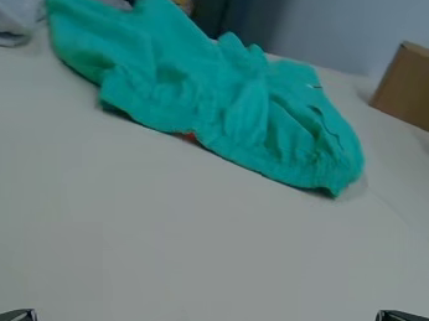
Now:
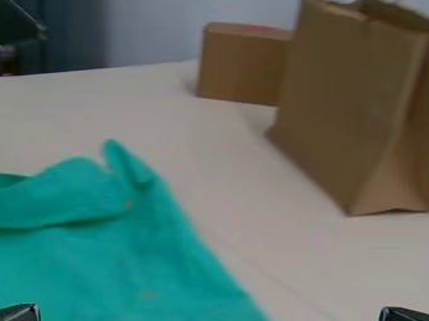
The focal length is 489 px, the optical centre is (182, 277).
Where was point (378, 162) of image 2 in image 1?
out of view
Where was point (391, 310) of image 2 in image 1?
on the gripper
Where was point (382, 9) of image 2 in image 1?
out of view
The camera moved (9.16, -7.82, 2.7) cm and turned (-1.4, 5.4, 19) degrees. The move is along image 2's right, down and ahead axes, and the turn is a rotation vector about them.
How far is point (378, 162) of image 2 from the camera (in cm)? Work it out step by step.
In image 1: out of view, so can't triangulate
Depth by eye: about 44.0 cm
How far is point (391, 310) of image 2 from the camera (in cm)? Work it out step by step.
In image 1: it moves with the camera, so can't triangulate
Depth by eye: about 10.1 cm
